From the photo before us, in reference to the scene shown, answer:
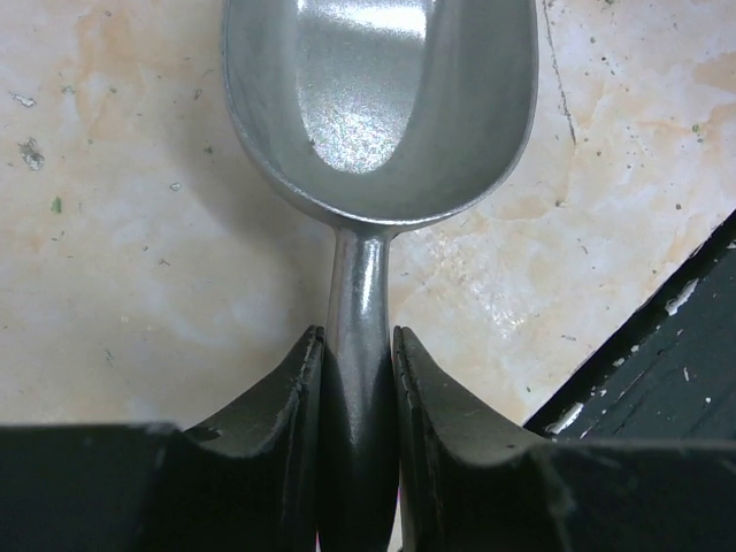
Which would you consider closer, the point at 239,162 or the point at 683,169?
the point at 239,162

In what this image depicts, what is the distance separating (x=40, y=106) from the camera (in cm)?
13.8

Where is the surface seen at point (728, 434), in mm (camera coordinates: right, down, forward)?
(136, 60, 188)

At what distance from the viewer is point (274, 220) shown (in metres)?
0.152

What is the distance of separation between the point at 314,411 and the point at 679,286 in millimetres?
152

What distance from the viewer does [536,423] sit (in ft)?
0.568

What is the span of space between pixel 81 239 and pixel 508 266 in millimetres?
134

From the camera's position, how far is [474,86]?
0.147 metres

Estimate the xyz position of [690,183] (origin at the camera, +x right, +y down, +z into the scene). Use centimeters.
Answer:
(12.1, -3.5, 18.7)

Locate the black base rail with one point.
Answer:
[715, 299]

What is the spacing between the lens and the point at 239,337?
15.0cm

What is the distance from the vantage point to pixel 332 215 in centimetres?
12.6

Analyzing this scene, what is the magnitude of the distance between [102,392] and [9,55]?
0.098m

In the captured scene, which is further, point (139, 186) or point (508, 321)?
point (508, 321)

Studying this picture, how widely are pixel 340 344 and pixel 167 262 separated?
0.060m

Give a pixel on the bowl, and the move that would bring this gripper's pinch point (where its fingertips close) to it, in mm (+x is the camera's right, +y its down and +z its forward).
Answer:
(381, 104), offset (6, -71, 1)

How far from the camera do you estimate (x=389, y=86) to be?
0.494ft

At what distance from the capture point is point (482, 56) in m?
0.147
